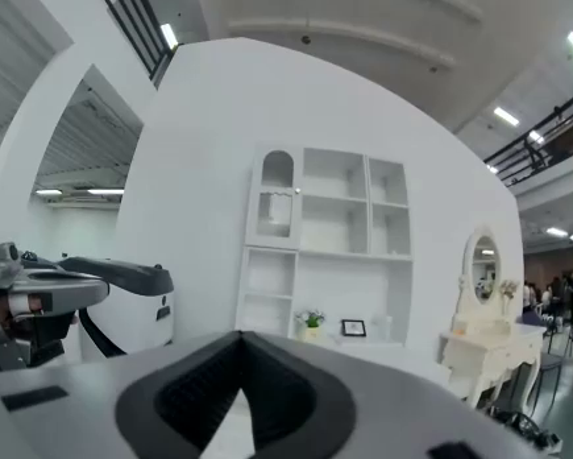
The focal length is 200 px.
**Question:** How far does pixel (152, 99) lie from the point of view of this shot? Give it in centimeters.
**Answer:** 151.1 cm

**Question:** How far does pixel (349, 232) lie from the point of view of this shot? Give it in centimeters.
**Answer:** 136.8 cm

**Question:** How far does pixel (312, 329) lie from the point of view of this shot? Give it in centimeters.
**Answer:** 107.9 cm

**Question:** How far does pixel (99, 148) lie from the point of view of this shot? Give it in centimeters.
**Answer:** 194.6 cm

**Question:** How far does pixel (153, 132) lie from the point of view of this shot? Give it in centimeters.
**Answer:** 142.9 cm

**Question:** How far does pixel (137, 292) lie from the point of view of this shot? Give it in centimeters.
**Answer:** 68.9 cm

